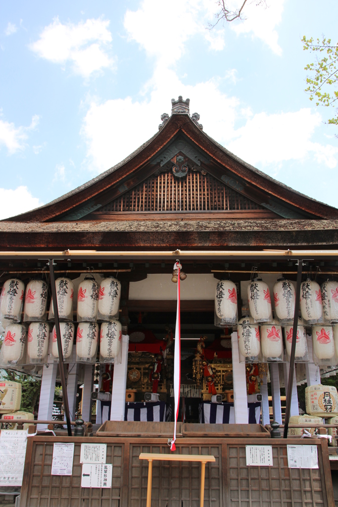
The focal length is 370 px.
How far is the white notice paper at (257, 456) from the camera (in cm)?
482.8
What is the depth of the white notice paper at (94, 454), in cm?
490.6
